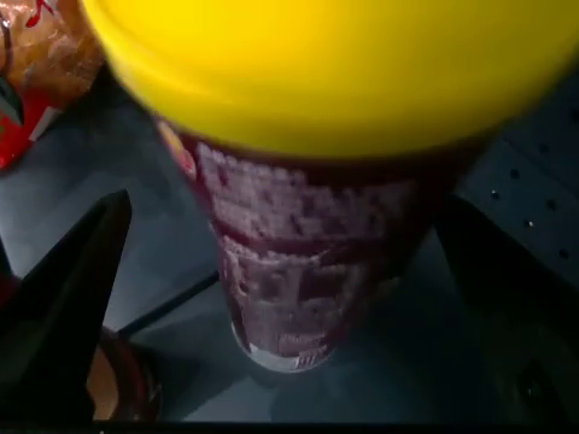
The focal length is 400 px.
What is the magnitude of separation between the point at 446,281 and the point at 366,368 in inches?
2.81

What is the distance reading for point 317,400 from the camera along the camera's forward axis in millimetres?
208

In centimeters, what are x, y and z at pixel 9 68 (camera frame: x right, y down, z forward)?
(-19.3, -10.3, 25.5)

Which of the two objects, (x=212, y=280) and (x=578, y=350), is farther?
(x=212, y=280)

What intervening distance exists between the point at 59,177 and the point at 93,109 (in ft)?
0.221

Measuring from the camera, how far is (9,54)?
0.823 ft

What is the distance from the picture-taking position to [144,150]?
0.286 meters

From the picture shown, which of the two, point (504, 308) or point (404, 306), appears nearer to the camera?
point (504, 308)

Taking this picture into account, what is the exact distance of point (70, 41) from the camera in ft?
0.844

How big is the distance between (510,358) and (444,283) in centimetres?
15.6

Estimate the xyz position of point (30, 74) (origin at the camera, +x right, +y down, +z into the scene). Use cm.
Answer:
(-18.3, -10.1, 26.3)

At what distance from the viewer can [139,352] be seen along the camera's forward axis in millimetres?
216

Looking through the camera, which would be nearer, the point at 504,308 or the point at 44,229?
the point at 504,308

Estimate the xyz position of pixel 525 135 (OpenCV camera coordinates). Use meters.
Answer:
(0.125, -0.044, 0.226)

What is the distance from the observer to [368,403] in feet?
0.686

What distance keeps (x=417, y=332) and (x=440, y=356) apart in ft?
0.053

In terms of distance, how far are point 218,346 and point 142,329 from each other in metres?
0.046

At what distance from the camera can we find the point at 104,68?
324 millimetres

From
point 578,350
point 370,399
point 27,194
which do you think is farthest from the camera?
point 27,194

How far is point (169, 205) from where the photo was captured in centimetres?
26.4

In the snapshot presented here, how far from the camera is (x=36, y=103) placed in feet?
0.908

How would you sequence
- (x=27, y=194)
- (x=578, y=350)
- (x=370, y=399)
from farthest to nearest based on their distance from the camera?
(x=27, y=194), (x=370, y=399), (x=578, y=350)
